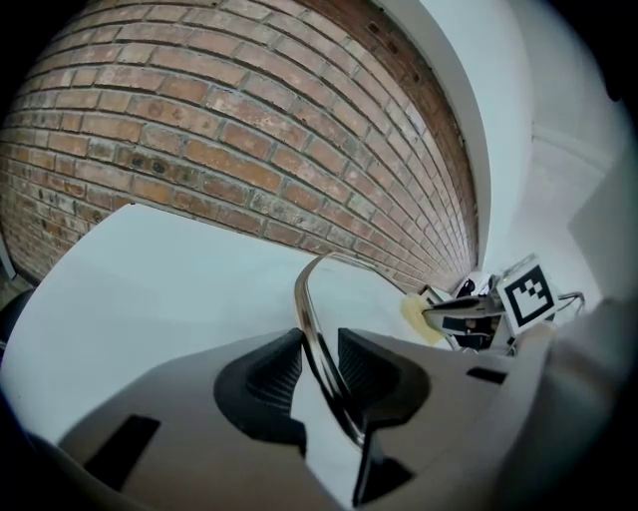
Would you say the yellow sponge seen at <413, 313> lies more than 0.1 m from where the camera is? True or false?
True
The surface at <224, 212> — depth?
0.332 m
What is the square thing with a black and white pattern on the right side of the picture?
A printed fiducial marker tag
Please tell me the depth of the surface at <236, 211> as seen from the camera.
0.343 m
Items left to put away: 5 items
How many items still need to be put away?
5 items
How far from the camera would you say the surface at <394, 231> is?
0.591 m
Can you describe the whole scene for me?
A gripper with black ridged fingers is over a white surface, with a curved shiny metal object between its fingers. A brick wall rises behind the surface, and to the right there is a pale yellow item near another device carrying a black and white square marker.
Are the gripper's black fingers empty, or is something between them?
There is a thin, curved, shiny metal object between them.
